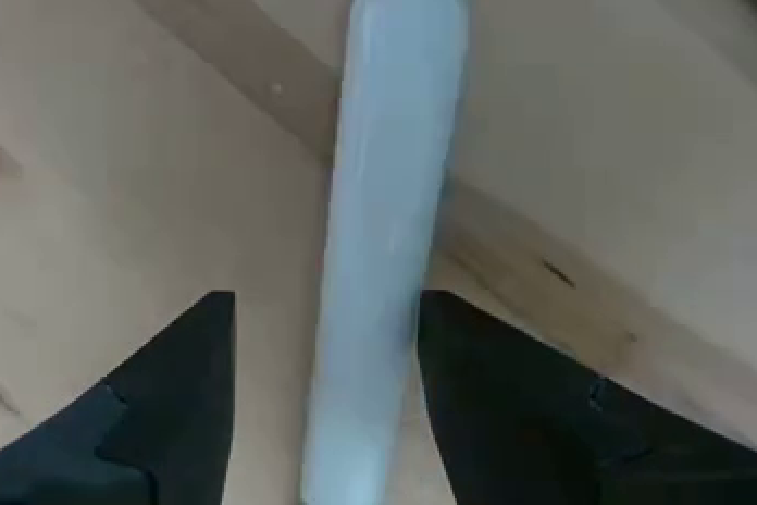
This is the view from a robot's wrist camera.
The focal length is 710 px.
To center the white-handled fork near [388, 192] on the tool axis, the gripper moves 1 centimetre right and 2 centimetres up.
